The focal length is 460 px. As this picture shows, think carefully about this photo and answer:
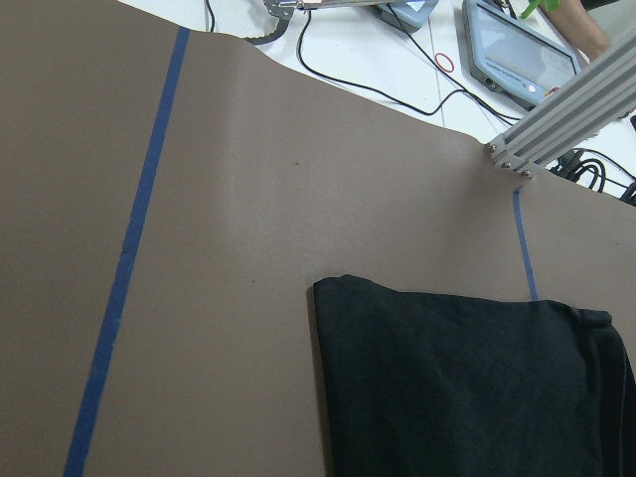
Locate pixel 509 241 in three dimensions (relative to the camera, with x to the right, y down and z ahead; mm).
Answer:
(209, 1, 507)

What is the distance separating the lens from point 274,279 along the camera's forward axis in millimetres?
360

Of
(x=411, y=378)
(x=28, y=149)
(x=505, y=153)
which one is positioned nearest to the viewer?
(x=28, y=149)

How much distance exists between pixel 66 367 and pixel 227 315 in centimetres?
10.4

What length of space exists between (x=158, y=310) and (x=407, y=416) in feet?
0.648

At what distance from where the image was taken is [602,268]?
565 mm

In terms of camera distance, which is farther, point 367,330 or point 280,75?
point 280,75

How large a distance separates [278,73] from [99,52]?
162mm

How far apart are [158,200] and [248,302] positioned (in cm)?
10.2

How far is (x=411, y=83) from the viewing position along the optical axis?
2.430ft

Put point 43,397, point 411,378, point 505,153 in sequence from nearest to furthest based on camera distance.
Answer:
point 43,397, point 411,378, point 505,153

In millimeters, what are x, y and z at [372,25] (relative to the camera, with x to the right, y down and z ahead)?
(88, -356, 761)

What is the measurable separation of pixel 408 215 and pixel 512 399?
0.190 meters

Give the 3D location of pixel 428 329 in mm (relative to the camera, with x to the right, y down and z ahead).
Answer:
(94, 75, 394)

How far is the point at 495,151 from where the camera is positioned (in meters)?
0.549

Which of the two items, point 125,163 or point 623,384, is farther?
point 623,384

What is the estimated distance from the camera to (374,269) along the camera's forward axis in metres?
0.408

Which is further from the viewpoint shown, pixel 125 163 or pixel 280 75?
pixel 280 75

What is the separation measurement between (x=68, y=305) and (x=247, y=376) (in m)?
0.124

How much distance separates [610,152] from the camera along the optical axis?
3.099 ft

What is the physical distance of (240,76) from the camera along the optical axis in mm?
434

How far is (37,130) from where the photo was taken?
1.070 ft

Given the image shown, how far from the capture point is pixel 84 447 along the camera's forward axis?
0.855ft
